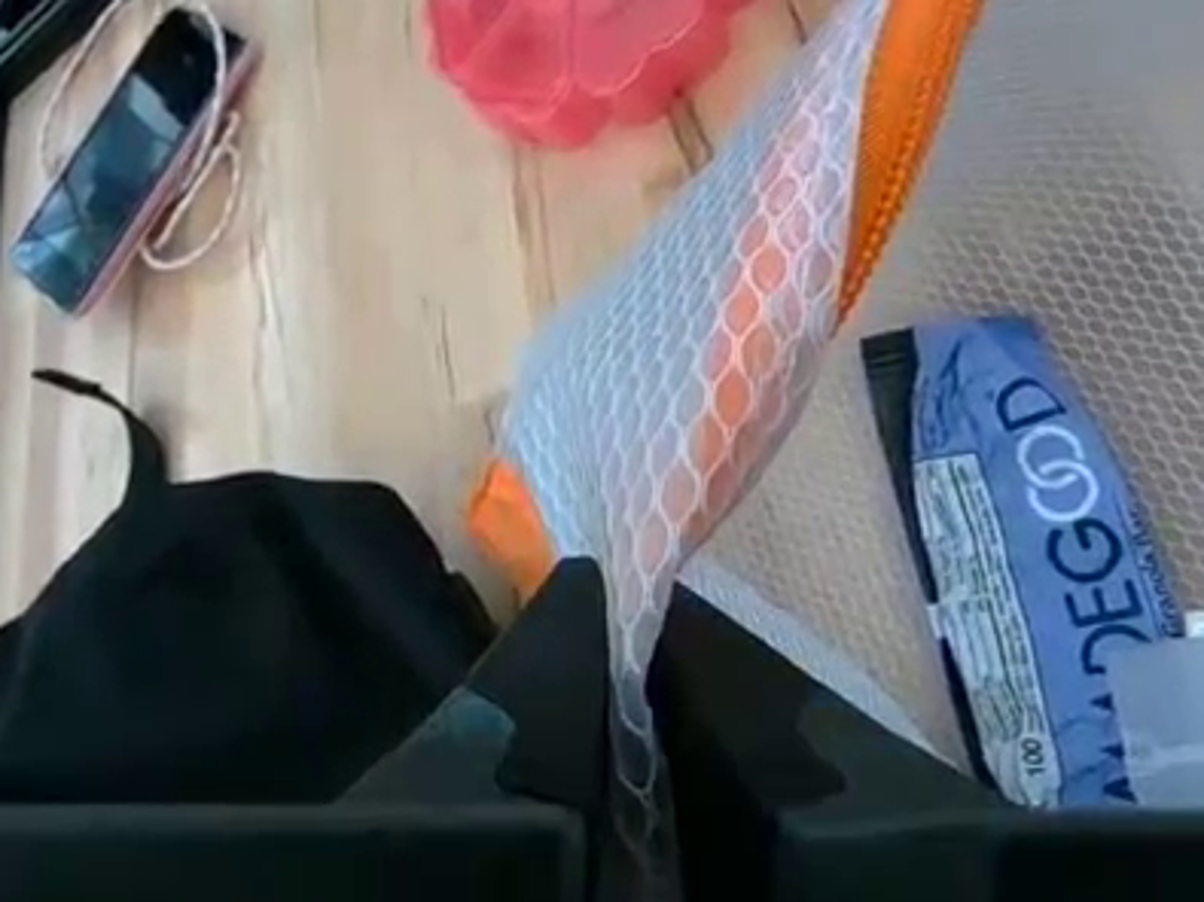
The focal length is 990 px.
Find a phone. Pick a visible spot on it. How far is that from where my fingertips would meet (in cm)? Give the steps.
Where the fingertips would meet: pixel (617, 607), depth ≈ 11.0 cm
Phone: pixel (74, 248), depth ≈ 45.5 cm
Forward = object depth − fingertip depth = 45.5 − 11.0 = 34.5 cm
Right of the fingertips ≈ -21.9 cm
Down from the fingertips ≈ -10.5 cm
Distance = √(forward² + right² + down²) = √(34.5² + (-21.9)² + (-10.5)²) = 42.2 cm
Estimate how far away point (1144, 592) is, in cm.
18.9
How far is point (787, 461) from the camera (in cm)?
25.5
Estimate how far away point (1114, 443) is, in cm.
21.1
